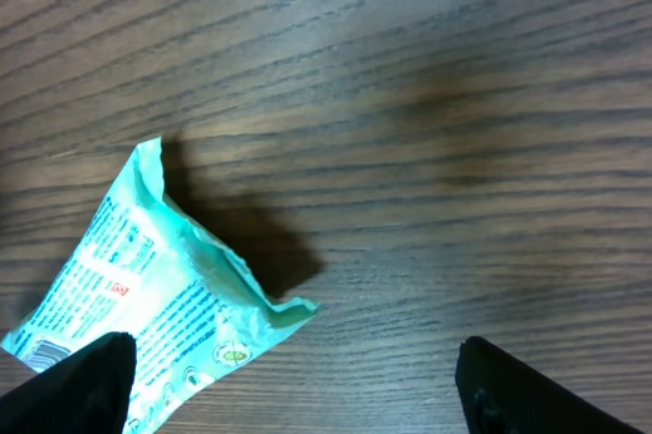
**In the camera's view, which way, right or left, should the barcode @ (49,353) be pushed to move it away from the gripper?**
left

**Leave the leftmost of the two items and take the other. Which one gets taken, the barcode @ (49,353) or the mint-green wipes packet @ (153,282)?**
the mint-green wipes packet

